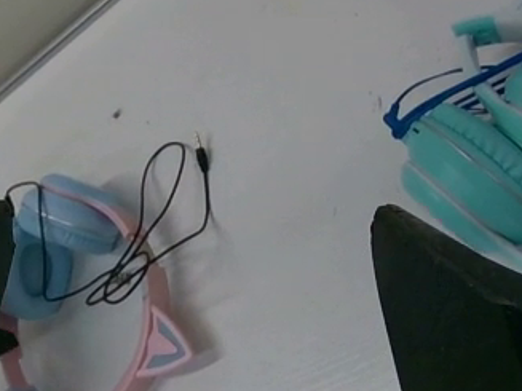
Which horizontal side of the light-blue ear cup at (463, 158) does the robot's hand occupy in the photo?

left

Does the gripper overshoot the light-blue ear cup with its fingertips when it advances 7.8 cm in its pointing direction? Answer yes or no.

No

